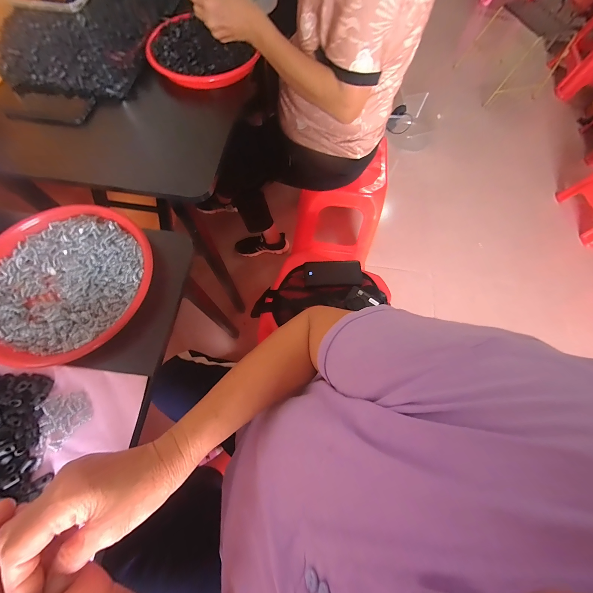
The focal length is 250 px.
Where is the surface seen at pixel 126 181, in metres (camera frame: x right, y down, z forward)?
(-0.366, -0.248, 0.548)

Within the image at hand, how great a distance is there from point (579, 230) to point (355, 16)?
1708 mm

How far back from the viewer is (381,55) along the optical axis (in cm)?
44.0

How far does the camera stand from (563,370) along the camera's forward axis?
141 mm

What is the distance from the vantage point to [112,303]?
36.1 centimetres

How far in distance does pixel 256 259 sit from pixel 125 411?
99.2cm

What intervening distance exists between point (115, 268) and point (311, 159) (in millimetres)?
562

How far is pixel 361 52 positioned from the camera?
42.7 centimetres

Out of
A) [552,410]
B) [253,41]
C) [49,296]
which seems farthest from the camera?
[253,41]

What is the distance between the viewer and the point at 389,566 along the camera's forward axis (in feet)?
0.504

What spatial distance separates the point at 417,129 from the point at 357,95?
1.434 m

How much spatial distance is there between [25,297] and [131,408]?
0.233m

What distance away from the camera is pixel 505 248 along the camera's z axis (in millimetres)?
1280

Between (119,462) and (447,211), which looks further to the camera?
(447,211)

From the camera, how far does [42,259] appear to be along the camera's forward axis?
0.383 m

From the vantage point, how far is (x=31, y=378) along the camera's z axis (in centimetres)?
32.5

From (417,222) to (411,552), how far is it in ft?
5.163

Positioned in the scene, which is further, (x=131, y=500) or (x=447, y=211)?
(x=447, y=211)

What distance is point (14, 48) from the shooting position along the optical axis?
49.9 cm

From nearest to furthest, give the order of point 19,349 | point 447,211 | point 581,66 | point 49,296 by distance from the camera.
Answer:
point 19,349 < point 49,296 < point 447,211 < point 581,66

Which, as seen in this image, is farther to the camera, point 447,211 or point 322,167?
point 447,211

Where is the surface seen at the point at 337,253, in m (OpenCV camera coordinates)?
(0.169, -0.177, 1.047)

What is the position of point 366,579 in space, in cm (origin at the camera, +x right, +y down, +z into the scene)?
(4.4, 17.9, 16.2)
